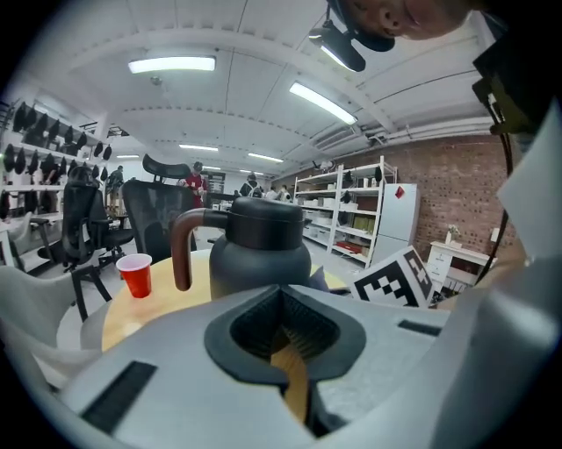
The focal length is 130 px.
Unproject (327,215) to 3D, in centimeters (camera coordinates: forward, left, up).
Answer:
(327.7, -123.6, 16.1)

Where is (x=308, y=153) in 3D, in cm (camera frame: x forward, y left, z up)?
(424.8, -103.3, 235.2)

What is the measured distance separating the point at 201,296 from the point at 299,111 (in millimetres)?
3228

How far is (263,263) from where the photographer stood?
12.3cm

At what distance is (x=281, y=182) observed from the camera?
570.9cm

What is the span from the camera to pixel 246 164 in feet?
17.068

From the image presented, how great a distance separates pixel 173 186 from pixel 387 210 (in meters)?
2.733

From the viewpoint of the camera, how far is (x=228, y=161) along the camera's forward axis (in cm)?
504.3

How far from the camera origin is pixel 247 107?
7.293ft

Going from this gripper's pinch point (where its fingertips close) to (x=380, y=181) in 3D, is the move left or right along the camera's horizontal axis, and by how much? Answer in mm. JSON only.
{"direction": "right", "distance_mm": 1731}

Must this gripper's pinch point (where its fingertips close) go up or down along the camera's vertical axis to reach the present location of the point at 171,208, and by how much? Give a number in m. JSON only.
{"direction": "up", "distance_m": 0.146}

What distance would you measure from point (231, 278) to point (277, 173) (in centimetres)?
592.7

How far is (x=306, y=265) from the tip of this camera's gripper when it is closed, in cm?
4.4

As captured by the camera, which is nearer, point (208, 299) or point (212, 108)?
point (208, 299)

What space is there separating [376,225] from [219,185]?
537.1 centimetres

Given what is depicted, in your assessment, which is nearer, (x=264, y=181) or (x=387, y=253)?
(x=387, y=253)

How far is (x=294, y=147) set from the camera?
13.231ft

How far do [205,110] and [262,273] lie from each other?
3.703 meters

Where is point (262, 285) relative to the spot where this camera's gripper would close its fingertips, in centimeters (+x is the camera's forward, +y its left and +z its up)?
(1.2, 2.4, -1.0)

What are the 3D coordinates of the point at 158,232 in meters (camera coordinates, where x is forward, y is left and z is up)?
(0.669, 0.761, -0.072)

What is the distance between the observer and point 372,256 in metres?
2.031

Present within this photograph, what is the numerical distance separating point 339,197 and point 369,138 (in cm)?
147.6

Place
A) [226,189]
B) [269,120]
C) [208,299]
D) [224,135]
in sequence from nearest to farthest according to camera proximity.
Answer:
[208,299], [269,120], [224,135], [226,189]

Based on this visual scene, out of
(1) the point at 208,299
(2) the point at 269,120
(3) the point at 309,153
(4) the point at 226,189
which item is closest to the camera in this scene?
(1) the point at 208,299

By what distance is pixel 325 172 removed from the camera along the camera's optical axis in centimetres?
341.0

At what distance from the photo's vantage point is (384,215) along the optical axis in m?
1.858

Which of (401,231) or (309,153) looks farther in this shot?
(309,153)
